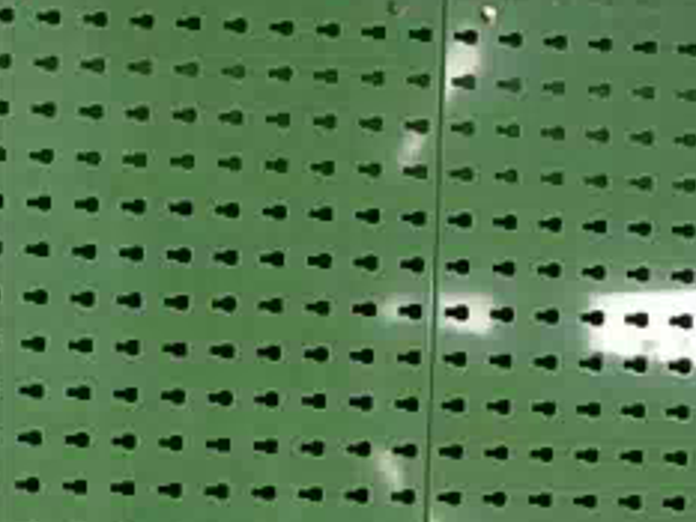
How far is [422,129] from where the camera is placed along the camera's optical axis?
72.0cm

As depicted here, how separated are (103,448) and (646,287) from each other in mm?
606

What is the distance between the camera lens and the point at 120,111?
26.16 inches

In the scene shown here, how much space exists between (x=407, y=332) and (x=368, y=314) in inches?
1.84

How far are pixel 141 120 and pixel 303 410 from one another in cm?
35.4

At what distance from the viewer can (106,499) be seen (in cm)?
63.5

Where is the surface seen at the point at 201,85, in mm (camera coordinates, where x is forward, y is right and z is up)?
(680, -157, 187)

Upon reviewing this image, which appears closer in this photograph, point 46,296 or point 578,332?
point 46,296

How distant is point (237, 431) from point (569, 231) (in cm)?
41.4

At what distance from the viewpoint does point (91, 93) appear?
2.169ft

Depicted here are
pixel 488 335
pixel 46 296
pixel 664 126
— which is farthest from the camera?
pixel 664 126

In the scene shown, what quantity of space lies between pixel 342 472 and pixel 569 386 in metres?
0.261

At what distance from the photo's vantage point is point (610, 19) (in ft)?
2.472

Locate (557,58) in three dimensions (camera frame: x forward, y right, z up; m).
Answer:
(0.741, 0.221, 0.218)

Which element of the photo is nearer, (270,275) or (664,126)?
(270,275)

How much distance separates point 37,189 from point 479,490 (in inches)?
22.33

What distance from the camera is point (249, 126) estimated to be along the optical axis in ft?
2.246

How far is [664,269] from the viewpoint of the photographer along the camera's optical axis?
0.743 m

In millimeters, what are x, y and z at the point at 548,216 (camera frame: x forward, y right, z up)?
(728, 211, 47)

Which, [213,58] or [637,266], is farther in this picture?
[637,266]

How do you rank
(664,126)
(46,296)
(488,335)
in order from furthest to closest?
(664,126) → (488,335) → (46,296)

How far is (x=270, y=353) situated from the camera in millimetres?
691

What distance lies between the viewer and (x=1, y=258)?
633mm
